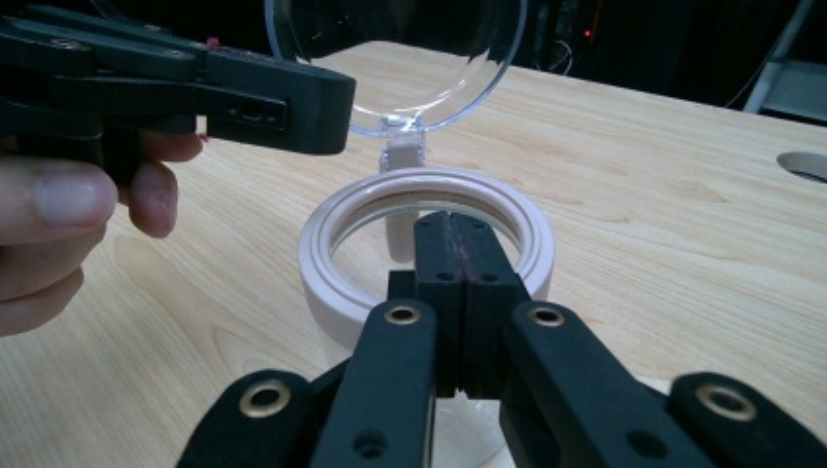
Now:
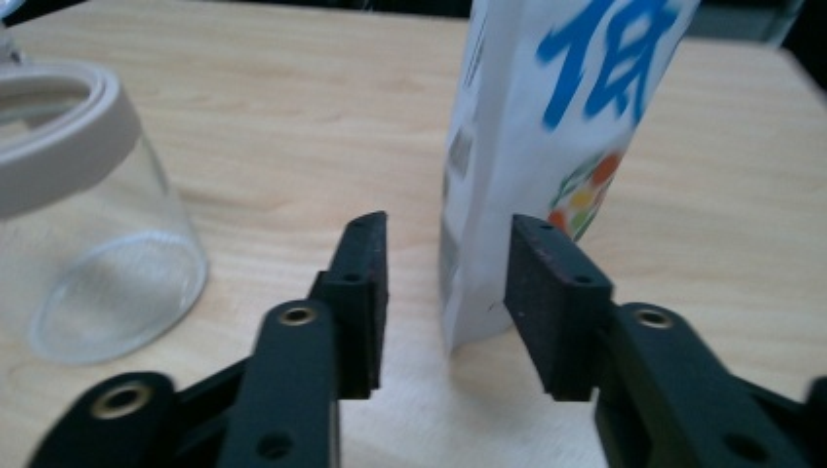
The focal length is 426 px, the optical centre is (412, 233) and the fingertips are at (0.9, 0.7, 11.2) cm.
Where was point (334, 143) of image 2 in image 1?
[630, 252]
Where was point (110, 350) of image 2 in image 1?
out of view
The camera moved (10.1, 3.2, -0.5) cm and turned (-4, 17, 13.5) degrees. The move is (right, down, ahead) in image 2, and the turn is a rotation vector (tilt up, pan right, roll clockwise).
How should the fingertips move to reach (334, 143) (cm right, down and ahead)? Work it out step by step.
In image 1: (630, 252)
Lens distortion: small
Corrected for the turn = (630, 252) rotated by (4, -17, -13.5) degrees = (485, 189)
Parallax in x = 485 - 334 = 151 px
Pixels from centre = 485 - 412 = 73 px
Depth = (focal length * move right - pixels from centre * move ahead) / parallax = (426 * 10.1 - 73 * (-0.5)) / 151 = (4302.6 - (-36.5)) / 151 = 4339.1 / 151 = 28.7 cm
Right of the camera = (x - centre x) * depth / focal length = (334 - 412) * 28.7 / 426 = -5.3 cm
Down from the camera = (y - centre y) * depth / focal length = (143 - 233) * 28.7 / 426 = -6.1 cm
From the fingertips = (right, down, depth) - fingertips = (-5.3, -6.1, 28.7) - (0.9, 0.7, 11.2) = (-6.2, -6.8, 17.5) cm
Would closing now pinch that exact spot? no
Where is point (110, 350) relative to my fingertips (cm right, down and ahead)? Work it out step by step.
In image 1: out of view, so can't triangulate
Depth by eye ≈ 16.7 cm
Right of the camera ≈ -12.0 cm
Down from the camera ≈ 4.6 cm
From the fingertips = (right, down, depth) - fingertips = (-12.0, 4.6, 16.7) - (0.9, 0.7, 11.2) = (-12.9, 3.9, 5.5) cm
Would closing now pinch that exact spot? no
